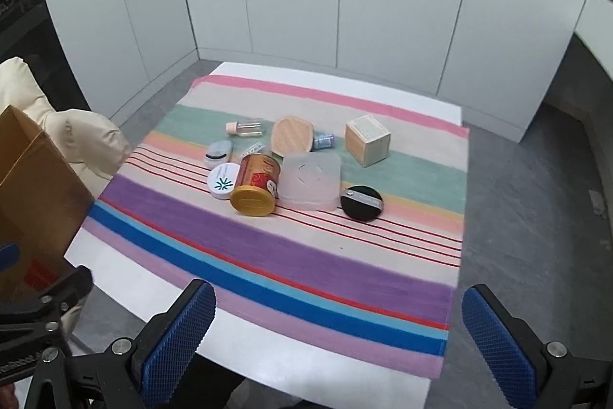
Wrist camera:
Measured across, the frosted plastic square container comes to 0.079 meters.
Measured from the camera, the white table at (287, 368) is 0.270 meters away.
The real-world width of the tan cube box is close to 0.075 meters.
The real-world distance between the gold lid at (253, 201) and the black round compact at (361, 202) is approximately 0.135 meters.
